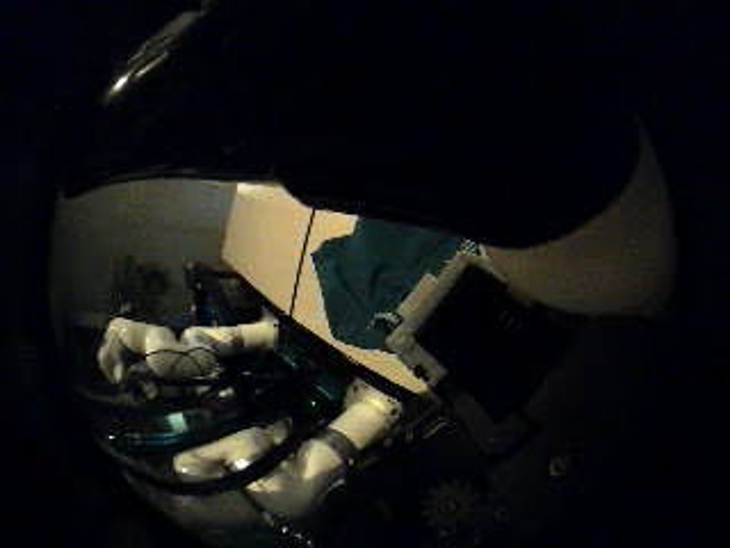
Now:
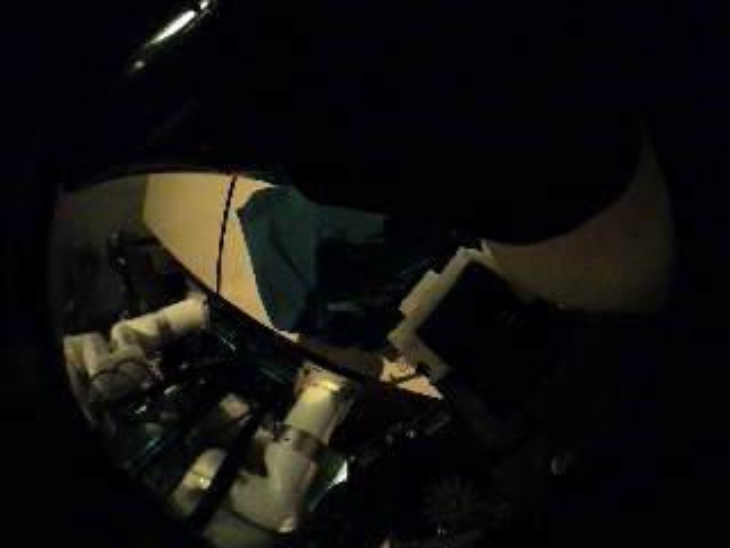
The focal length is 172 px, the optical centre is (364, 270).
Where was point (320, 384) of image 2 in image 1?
[366, 401]
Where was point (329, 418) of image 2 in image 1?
[369, 428]
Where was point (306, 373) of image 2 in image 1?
[355, 390]
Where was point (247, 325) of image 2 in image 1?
[310, 346]
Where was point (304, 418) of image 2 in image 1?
[344, 424]
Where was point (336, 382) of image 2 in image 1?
[381, 400]
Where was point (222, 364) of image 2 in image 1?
[280, 379]
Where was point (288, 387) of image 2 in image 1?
[338, 402]
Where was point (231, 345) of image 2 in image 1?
[293, 364]
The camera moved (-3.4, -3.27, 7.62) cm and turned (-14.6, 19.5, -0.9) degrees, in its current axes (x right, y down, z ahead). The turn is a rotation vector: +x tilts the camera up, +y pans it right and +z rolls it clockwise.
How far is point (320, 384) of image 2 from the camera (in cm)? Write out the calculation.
Same point in image 1: (366, 401)
Lens distortion: too large to triangulate
Depth ~ 33.6 cm
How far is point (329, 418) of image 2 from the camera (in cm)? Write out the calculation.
Same point in image 1: (369, 428)
Lens distortion: too large to triangulate
Depth ~ 28.7 cm
